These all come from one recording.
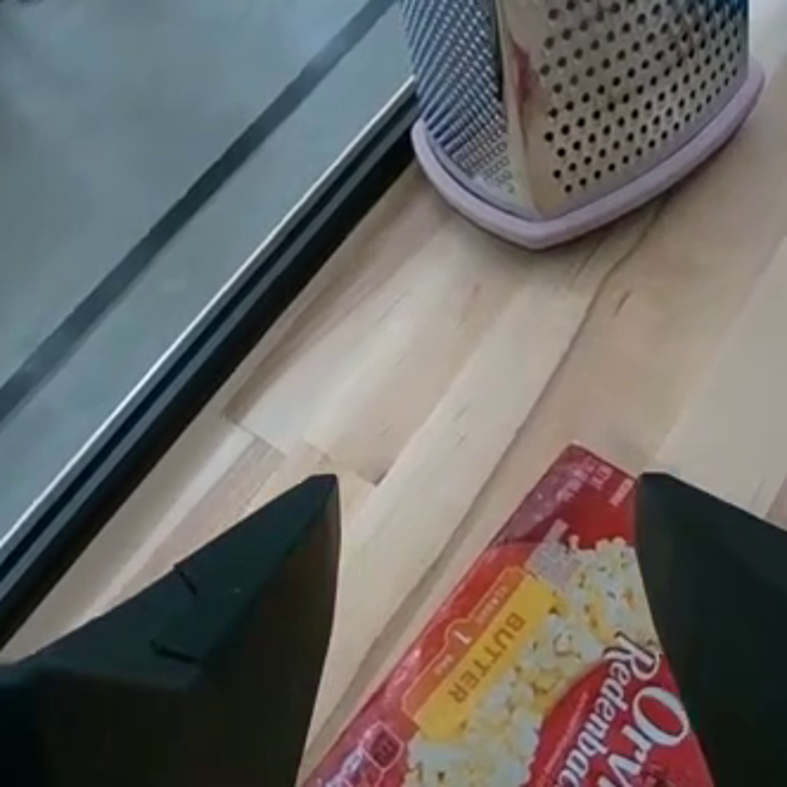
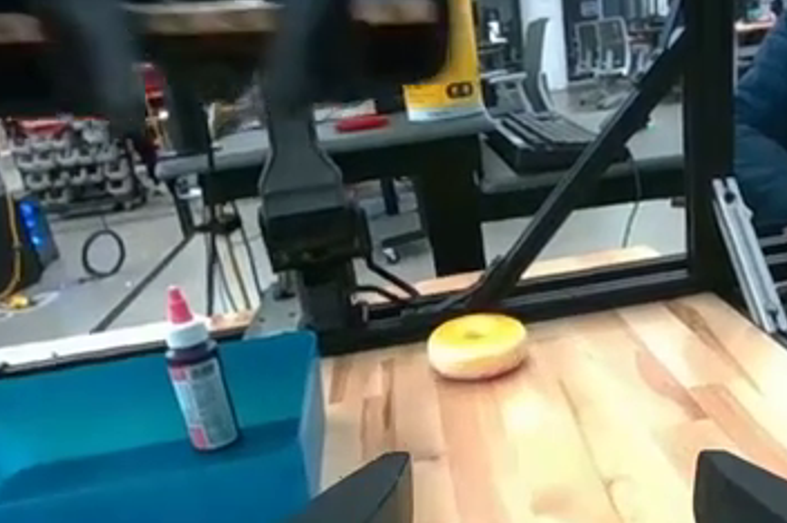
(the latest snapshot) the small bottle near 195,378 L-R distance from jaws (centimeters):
21.7 left
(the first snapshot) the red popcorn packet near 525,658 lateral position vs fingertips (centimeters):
2.3 right
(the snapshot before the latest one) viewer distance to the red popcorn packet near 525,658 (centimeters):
25.0
